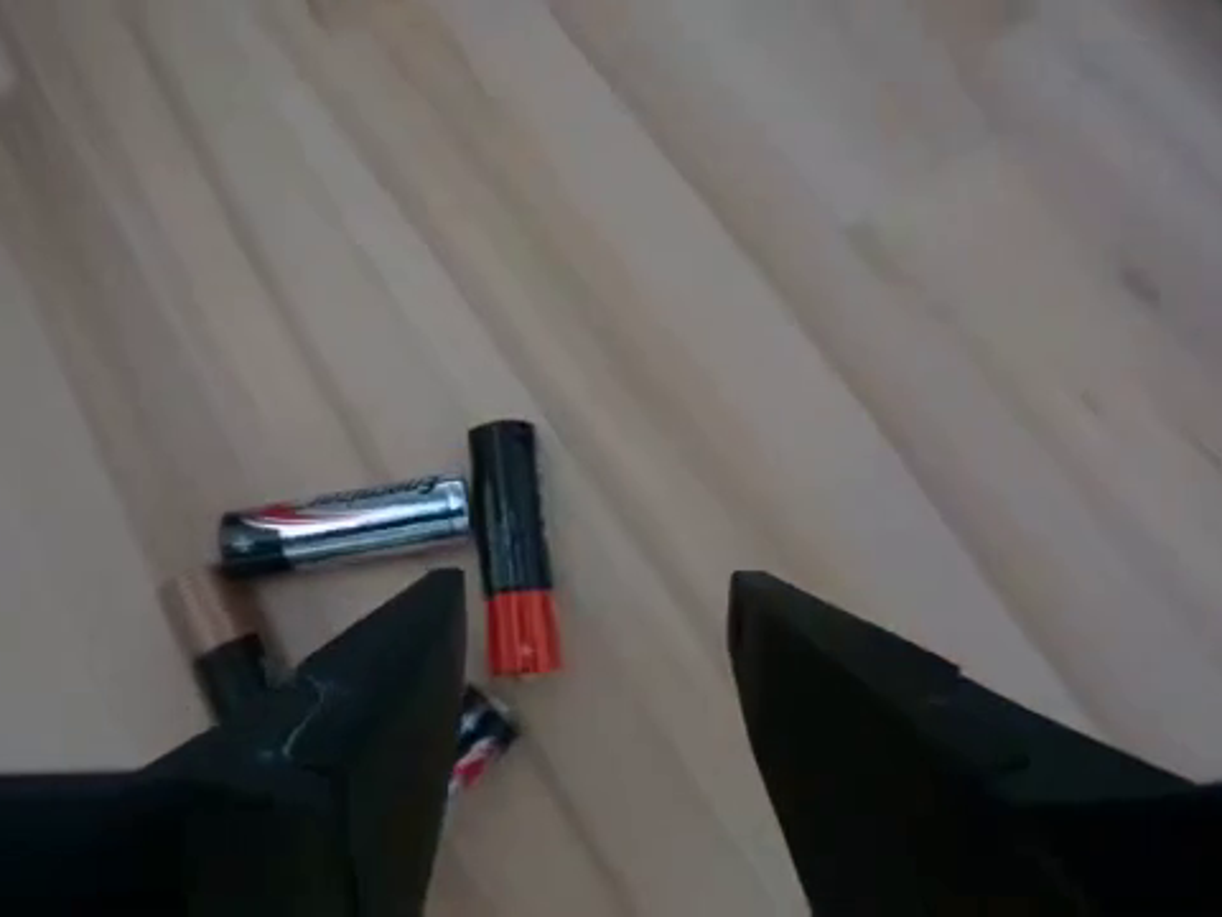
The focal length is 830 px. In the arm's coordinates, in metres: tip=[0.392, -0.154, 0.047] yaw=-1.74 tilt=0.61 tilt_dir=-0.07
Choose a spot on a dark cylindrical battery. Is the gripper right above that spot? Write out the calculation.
Dark cylindrical battery: pixel (518, 576)
Spot straight below the gripper: (590, 626)
Gap right in the picture ≈ -0.014 m
Gap up in the picture ≈ 0.009 m
Picture right, in the arm's axes = (cos(yaw), sin(yaw)) = (cos(-1.74), sin(-1.74)) = (-0.168, -0.986)
Picture up, in the arm's axes = (-sin(yaw), cos(yaw)) = (0.986, -0.168)
Move = gap right · picture right + gap up · picture up = -0.014 · (-0.168, -0.986) + 0.009 · (0.986, -0.168) = (0.011, 0.012) m
New position = tip + move = (0.392, -0.154) + (0.011, 0.012) = (0.403, -0.142) m
Length of the move = √(0.011² + 0.012²) = 0.016 m
Lined up (within 0.02 m)? 0.016 < 0.02, so yes
